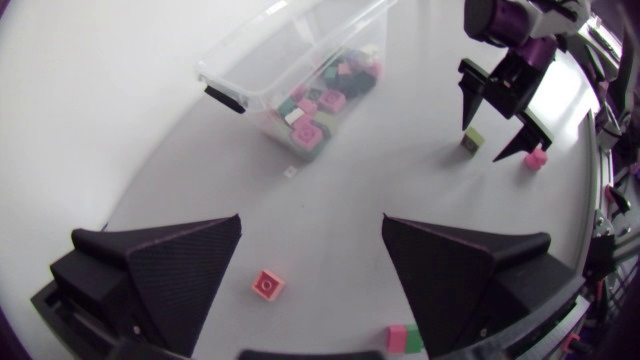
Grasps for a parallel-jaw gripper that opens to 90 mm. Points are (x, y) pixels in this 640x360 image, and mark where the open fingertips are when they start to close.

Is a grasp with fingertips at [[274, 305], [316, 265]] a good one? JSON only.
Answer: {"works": false, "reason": "slips"}

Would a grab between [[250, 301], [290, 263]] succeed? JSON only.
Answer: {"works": true}

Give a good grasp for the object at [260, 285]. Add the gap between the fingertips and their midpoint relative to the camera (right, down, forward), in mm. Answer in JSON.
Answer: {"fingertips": [[257, 298], [285, 268]], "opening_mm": 62, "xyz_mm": [-54, 166, 275]}

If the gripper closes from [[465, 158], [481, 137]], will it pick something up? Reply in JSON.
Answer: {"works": true}

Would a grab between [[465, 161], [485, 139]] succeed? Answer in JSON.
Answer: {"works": true}

